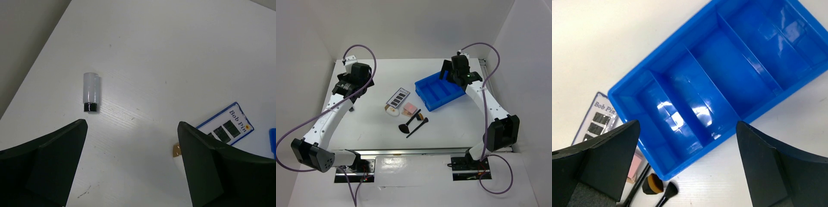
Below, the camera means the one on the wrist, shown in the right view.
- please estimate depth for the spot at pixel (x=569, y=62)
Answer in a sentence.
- The image puts the spot at pixel (x=569, y=62) at a depth of 43.9 cm.
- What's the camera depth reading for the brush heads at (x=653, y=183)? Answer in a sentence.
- The depth of the brush heads at (x=653, y=183) is 36.2 cm.
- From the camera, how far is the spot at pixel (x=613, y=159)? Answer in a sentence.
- Judging by eye, the spot at pixel (x=613, y=159) is 10.1 cm from the camera.
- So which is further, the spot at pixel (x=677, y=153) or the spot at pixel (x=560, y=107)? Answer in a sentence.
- Of the pair the spot at pixel (x=677, y=153) and the spot at pixel (x=560, y=107), the one farther out is the spot at pixel (x=560, y=107).
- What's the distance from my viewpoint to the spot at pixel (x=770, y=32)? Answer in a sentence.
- In this image, the depth of the spot at pixel (x=770, y=32) is roughly 33.0 cm.
